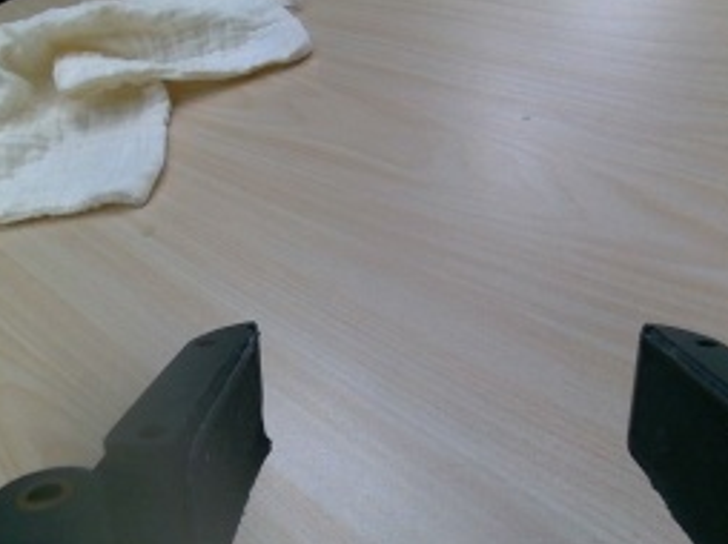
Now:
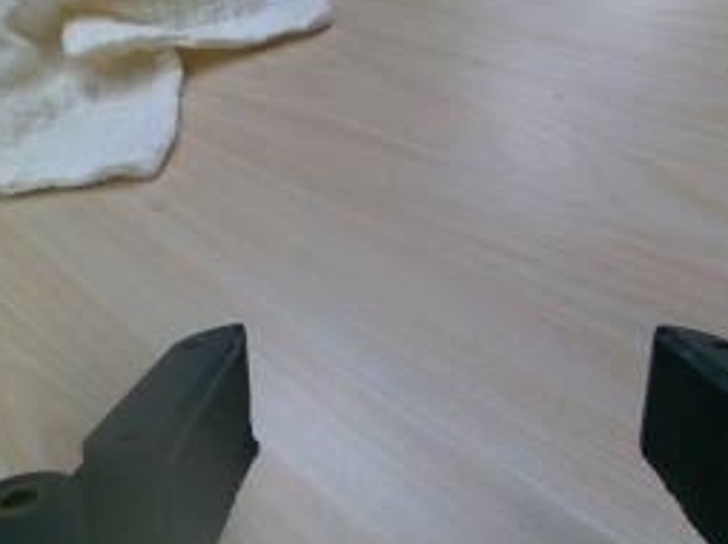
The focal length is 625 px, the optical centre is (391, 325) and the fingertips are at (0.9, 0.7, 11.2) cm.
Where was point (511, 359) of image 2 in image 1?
[485, 362]
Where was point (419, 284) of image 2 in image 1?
[398, 296]
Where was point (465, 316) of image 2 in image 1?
[441, 324]
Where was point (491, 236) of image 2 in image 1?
[465, 249]
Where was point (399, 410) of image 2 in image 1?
[380, 413]
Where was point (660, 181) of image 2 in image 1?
[622, 194]
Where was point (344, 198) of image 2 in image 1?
[326, 218]
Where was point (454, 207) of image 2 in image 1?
[429, 223]
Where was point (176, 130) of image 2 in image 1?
[164, 158]
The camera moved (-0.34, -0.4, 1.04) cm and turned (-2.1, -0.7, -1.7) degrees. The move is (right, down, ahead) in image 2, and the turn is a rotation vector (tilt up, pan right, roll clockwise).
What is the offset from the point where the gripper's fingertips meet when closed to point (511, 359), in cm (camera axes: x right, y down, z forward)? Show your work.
In image 1: (485, 362)
Lens distortion: small
Corrected for the turn = (485, 362) rotated by (2.1, 0.7, 1.7) degrees = (492, 342)
Disparity in x = 492 - 511 = -19 px
Pixels from centre = 492 - 391 = 101 px
Depth = (focal length * move right - pixels from centre * move ahead) / disparity = (625 * (-0.34) - 101 * 1.04) / (-19) = (-212.5 - 105.04) / (-19) = -317.54 / (-19) = 16.7 cm
Right of the camera = (x - centre x) * depth / focal length = (511 - 391) * 16.7 / 625 = 3.2 cm
Down from the camera = (y - centre y) * depth / focal length = (359 - 325) * 16.7 / 625 = 0.9 cm
From the fingertips = (right, down, depth) - fingertips = (3.2, 0.9, 16.7) - (0.9, 0.7, 11.2) = (2.3, 0.2, 5.5) cm
Is that point where the fingertips would close? no
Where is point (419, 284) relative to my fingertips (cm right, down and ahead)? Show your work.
In image 1: (398, 296)
Lens distortion: small
Corrected for the turn = (398, 296) rotated by (2.1, 0.7, 1.7) degrees = (407, 273)
Disparity in x = 407 - 419 = -12 px
Pixels from centre = 407 - 391 = 16 px
Depth = (focal length * move right - pixels from centre * move ahead) / disparity = (625 * (-0.34) - 16 * 1.04) / (-12) = (-212.5 - 16.64) / (-12) = -229.14 / (-12) = 19.1 cm
Right of the camera = (x - centre x) * depth / focal length = (419 - 391) * 19.1 / 625 = 0.9 cm
Down from the camera = (y - centre y) * depth / focal length = (284 - 325) * 19.1 / 625 = -1.3 cm
From the fingertips = (right, down, depth) - fingertips = (0.9, -1.3, 19.1) - (0.9, 0.7, 11.2) = (0.0, -2.0, 7.9) cm
Is that point where the fingertips would close? no
